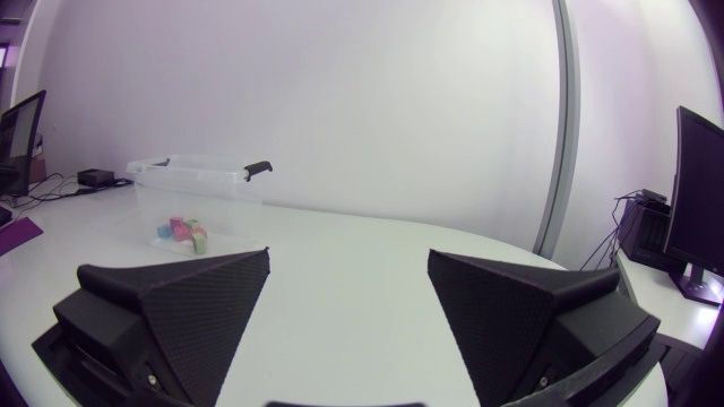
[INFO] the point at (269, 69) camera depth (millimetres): 705
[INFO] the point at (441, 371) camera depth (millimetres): 237
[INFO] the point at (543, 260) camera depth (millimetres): 533
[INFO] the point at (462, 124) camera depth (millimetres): 731
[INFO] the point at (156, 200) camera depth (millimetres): 392
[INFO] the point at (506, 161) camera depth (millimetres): 753
